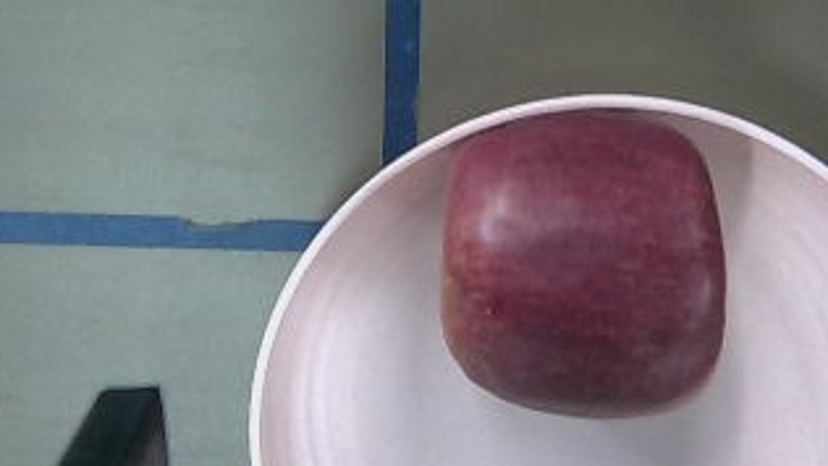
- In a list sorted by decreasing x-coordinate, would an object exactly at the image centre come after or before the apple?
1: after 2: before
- 1
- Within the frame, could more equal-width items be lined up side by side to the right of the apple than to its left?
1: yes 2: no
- 2
